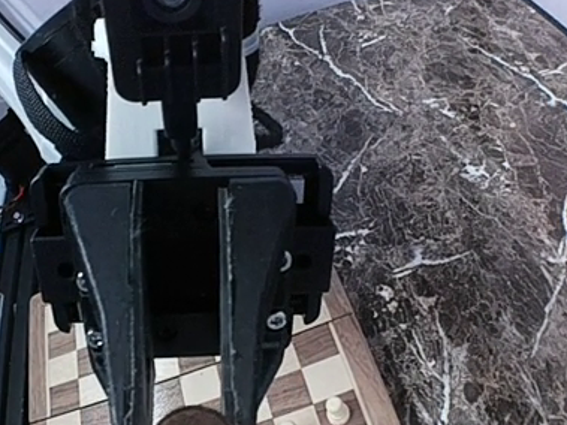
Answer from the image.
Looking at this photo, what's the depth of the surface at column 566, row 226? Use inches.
Roughly 16.6 inches from the viewpoint.
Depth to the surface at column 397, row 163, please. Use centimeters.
Roughly 51.1 centimeters from the viewpoint.
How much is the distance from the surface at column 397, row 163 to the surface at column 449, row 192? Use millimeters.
Looks like 64 millimeters.
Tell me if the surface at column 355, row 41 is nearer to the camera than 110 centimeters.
Yes
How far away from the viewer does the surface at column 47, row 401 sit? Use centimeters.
About 38.4 centimeters.
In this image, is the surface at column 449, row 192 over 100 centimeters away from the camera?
No
